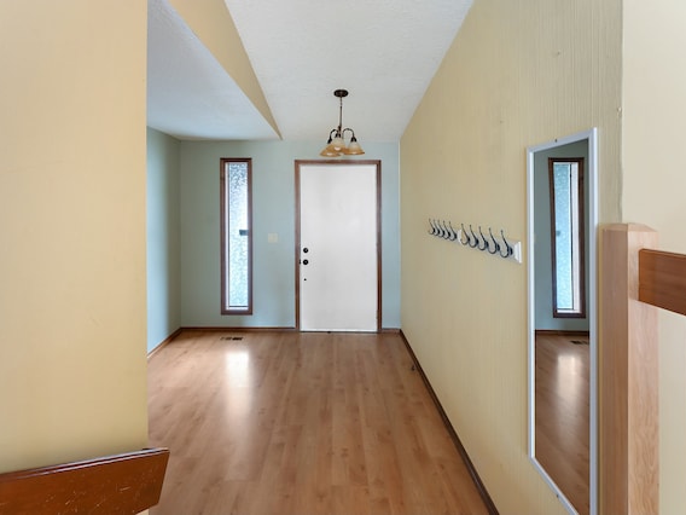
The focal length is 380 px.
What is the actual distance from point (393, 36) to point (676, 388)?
2.07 metres

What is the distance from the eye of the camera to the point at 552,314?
123cm

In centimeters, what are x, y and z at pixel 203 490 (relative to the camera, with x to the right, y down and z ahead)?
(-69, 115, 186)

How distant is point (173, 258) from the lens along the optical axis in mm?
4310

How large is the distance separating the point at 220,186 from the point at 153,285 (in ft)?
4.54

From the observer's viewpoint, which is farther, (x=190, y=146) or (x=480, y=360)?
(x=190, y=146)

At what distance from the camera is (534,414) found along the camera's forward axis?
133 centimetres

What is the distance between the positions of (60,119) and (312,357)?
329cm

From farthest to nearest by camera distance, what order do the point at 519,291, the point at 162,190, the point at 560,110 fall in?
the point at 162,190, the point at 519,291, the point at 560,110

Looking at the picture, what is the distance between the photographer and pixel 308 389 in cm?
303

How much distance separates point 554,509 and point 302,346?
3124 mm

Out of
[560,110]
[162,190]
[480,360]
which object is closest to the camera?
[560,110]

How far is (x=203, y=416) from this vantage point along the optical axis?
8.48ft

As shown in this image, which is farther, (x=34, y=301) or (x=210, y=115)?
(x=210, y=115)

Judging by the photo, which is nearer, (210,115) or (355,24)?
(355,24)

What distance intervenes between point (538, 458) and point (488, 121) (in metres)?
1.33

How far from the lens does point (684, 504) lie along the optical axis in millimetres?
875

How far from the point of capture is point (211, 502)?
1.79m

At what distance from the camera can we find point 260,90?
2.89 meters

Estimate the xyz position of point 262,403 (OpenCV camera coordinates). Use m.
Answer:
(-0.59, 1.07, 2.79)

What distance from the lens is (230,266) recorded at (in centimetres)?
457

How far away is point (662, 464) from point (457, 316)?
136cm

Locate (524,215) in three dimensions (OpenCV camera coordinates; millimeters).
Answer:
(637, -147, 1378)
